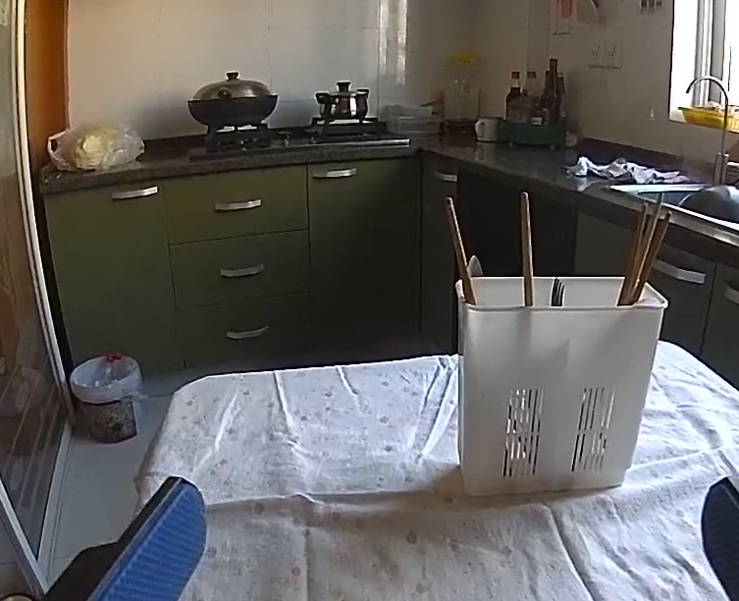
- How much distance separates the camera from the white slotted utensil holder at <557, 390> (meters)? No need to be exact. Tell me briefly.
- Close to 0.4 m.
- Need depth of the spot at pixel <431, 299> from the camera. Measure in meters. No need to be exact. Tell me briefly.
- Estimated at 2.1 m.
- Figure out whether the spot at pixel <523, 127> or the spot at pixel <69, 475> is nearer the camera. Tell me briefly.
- Closer: the spot at pixel <69, 475>
